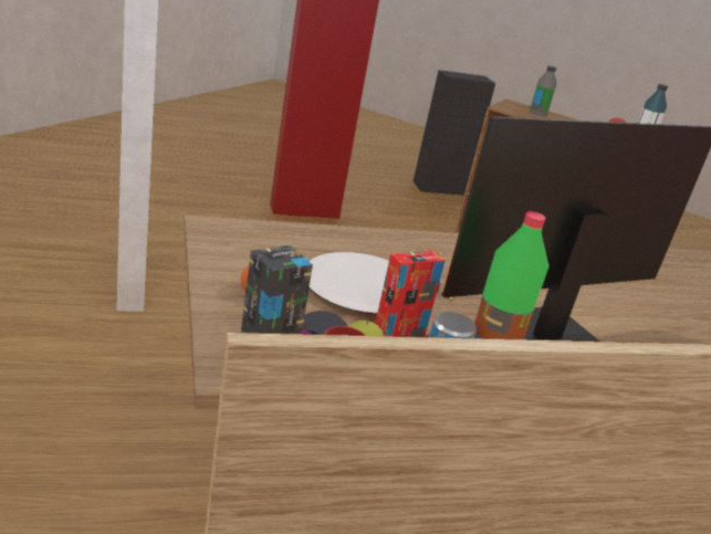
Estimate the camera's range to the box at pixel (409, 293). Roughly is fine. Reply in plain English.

1.3 m or so.

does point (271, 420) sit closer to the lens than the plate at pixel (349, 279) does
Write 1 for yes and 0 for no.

1

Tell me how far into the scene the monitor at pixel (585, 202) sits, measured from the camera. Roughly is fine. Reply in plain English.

Around 1.3 m.

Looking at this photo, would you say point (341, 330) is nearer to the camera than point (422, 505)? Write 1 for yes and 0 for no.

0

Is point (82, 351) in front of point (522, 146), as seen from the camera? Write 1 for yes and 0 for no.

0

